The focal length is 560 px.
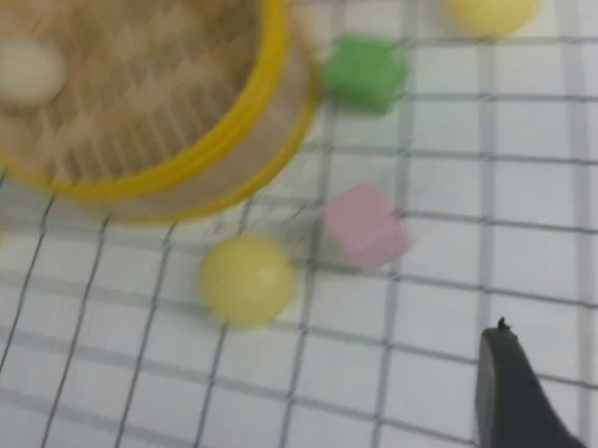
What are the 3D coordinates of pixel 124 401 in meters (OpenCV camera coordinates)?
(-0.105, 0.108, 0.351)

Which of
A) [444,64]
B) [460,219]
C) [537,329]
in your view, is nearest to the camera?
[537,329]

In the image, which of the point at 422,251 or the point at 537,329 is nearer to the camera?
the point at 537,329

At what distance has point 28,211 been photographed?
1.424 ft

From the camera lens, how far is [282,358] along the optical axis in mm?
330

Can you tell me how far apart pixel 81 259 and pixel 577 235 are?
31.8 cm

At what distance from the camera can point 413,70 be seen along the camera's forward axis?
1.230 feet

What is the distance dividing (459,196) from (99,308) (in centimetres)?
24.2

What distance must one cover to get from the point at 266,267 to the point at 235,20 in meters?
0.188

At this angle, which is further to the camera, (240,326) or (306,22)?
(306,22)

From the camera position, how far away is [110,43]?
0.424m

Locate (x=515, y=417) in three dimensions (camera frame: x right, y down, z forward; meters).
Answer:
(0.032, 0.029, 0.082)

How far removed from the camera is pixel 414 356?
0.306 m

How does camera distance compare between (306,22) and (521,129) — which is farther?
(306,22)

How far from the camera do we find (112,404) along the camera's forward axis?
35.3 centimetres

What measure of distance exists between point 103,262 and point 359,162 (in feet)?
0.609

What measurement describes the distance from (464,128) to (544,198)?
0.218 ft

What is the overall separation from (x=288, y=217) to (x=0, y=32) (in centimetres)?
23.1

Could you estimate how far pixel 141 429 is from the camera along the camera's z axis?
1.121ft

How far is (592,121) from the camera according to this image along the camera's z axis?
0.322 meters

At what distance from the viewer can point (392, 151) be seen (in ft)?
1.170

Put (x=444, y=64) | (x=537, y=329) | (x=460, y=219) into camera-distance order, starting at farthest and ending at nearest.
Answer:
1. (x=444, y=64)
2. (x=460, y=219)
3. (x=537, y=329)

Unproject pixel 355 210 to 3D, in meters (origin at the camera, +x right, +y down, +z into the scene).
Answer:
(0.031, -0.007, 0.309)
